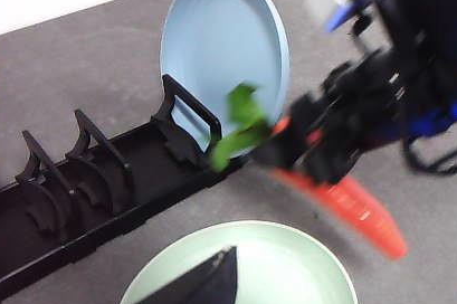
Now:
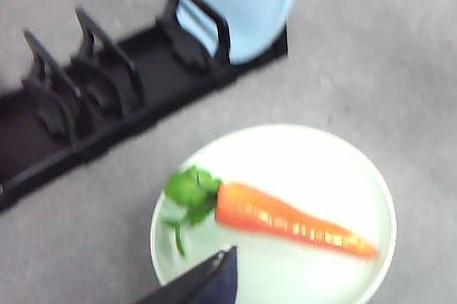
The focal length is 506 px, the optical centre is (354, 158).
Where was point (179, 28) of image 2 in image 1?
[173, 126]
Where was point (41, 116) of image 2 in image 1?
[32, 214]
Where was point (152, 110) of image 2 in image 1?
[143, 206]
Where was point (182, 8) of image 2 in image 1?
[177, 107]
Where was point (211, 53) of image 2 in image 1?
[203, 150]
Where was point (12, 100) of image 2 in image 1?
[5, 197]
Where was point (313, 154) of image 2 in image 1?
[299, 252]
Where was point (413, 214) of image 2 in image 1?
out of view
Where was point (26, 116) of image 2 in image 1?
[16, 213]
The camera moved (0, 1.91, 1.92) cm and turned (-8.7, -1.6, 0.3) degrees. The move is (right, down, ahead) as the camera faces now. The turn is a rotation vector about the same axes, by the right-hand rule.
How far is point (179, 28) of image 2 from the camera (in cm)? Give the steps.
Match in image 1: (173, 126)
Lens distortion: small
Without the rotation = (173, 126) rotated by (8.7, 1.6, -0.3) degrees = (185, 49)
Parallax in y = 49 - 28 = 21 px
Pixels from centre = 49 - 158 = -109 px
Depth = (focal length * move down - pixels from centre * move ahead) / parallax = (506 * 1.91 - (-109) * 1.92) / 21 = (966.46 - (-209.28)) / 21 = 1175.74 / 21 = 56.0 cm
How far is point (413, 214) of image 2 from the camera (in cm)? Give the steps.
Match in image 1: out of view, so can't triangulate
Depth by eye ≈ 46.5 cm
